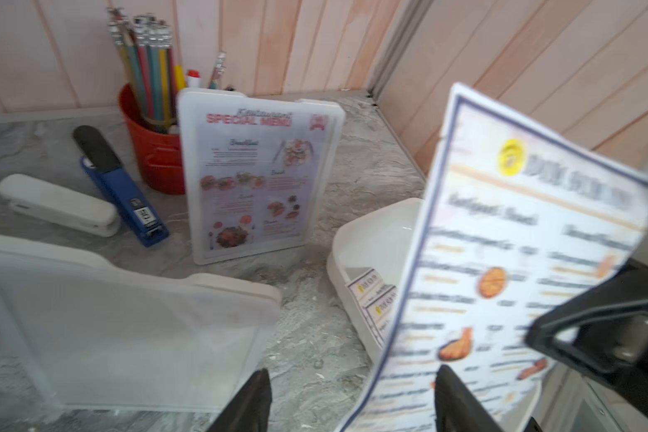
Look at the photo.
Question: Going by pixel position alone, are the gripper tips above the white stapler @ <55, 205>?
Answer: No.

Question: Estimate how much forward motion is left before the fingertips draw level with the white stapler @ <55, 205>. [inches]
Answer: 8.6 inches from the fingertips.

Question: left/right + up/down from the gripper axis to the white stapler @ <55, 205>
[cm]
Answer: Shift 32.5 centimetres left and 3.6 centimetres down.

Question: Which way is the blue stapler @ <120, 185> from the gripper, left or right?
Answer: Should be left.

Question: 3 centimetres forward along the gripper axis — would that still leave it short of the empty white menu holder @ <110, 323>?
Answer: yes

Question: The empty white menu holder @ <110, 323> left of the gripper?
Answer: yes

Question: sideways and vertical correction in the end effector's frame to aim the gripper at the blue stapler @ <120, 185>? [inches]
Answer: It's 10.9 inches left and 1.1 inches down in the gripper's frame.

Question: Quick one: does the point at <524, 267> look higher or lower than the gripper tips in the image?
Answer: The point at <524, 267> is higher in the image.

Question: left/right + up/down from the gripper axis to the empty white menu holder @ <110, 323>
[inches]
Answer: You'd move 6.2 inches left and 2.0 inches down.

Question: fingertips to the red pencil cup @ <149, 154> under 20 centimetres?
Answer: no

